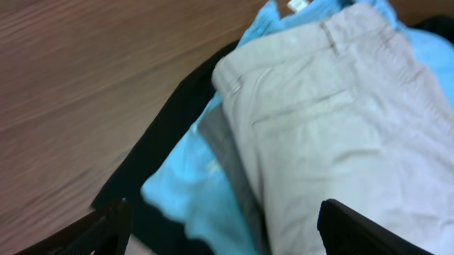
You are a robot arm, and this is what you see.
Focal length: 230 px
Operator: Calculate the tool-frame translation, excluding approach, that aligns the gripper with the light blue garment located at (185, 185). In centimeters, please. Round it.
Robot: It's 5 cm to the left and 10 cm down.
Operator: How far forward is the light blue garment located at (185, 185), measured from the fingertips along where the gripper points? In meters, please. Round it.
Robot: About 0.14 m along the axis.
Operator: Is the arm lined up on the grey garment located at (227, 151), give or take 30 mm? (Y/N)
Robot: N
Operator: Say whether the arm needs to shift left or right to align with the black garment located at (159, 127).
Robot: It's left for the black garment located at (159, 127).
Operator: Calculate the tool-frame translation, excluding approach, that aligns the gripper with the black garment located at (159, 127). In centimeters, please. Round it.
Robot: The sideways and vertical offset from the gripper's axis to the black garment located at (159, 127) is 8 cm to the left and 5 cm down.
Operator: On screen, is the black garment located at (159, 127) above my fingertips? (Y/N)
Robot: Y.
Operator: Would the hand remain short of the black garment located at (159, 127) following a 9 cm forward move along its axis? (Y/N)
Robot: Y
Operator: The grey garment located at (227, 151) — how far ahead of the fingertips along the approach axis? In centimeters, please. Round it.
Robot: 15 cm along the approach axis.
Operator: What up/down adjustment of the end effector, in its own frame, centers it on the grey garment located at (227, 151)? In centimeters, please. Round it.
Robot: In the end effector's frame, the vertical correction needed to align with the grey garment located at (227, 151) is 6 cm down.
